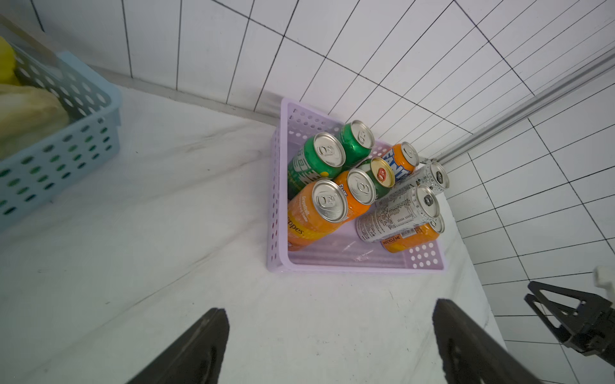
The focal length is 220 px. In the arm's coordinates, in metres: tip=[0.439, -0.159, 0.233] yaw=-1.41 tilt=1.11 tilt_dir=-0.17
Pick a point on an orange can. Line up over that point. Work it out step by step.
Orange can: pixel (319, 205)
Spot straight below the gripper: (216, 324)
Offset right in the image ≈ 0.066 m
Offset up in the image ≈ 0.113 m
Image right, in the arm's axes = (cos(yaw), sin(yaw)) = (cos(-1.41), sin(-1.41)) = (0.160, -0.987)
Image up, in the arm's axes = (-sin(yaw), cos(yaw)) = (0.987, 0.160)
Move = offset right × image right + offset up × image up = 0.066 × (0.160, -0.987) + 0.113 × (0.987, 0.160) = (0.122, -0.047) m
Goal = tip + move = (0.439, -0.159) + (0.122, -0.047) = (0.561, -0.206) m
Length of the move = √(0.122² + (-0.047)²) = 0.131 m
Lined up to begin with (within 0.02 m)? 0.131 ≥ 0.02, so no
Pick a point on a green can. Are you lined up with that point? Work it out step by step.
Green can: pixel (355, 136)
Spot straight below the gripper: (216, 324)
Offset right in the image ≈ 0.133 m
Offset up in the image ≈ 0.248 m
Image right, in the arm's axes = (cos(yaw), sin(yaw)) = (cos(-1.41), sin(-1.41)) = (0.160, -0.987)
Image up, in the arm's axes = (-sin(yaw), cos(yaw)) = (0.987, 0.160)
Move = offset right × image right + offset up × image up = 0.133 × (0.160, -0.987) + 0.248 × (0.987, 0.160) = (0.266, -0.092) m
Goal = tip + move = (0.439, -0.159) + (0.266, -0.092) = (0.705, -0.251) m
Length of the move = √(0.266² + (-0.092)²) = 0.281 m
Lined up (within 0.02 m)? 0.281 ≥ 0.02, so no
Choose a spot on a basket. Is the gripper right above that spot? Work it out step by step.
Basket: pixel (340, 252)
Spot straight below the gripper: (216, 324)
Offset right in the image ≈ 0.184 m
Offset up in the image ≈ 0.107 m
Image right, in the arm's axes = (cos(yaw), sin(yaw)) = (cos(-1.41), sin(-1.41)) = (0.160, -0.987)
Image up, in the arm's axes = (-sin(yaw), cos(yaw)) = (0.987, 0.160)
Move = offset right × image right + offset up × image up = 0.184 × (0.160, -0.987) + 0.107 × (0.987, 0.160) = (0.135, -0.164) m
Goal = tip + move = (0.439, -0.159) + (0.135, -0.164) = (0.574, -0.323) m
Length of the move = √(0.135² + (-0.164)²) = 0.212 m
Lined up (within 0.02 m)? 0.212 ≥ 0.02, so no
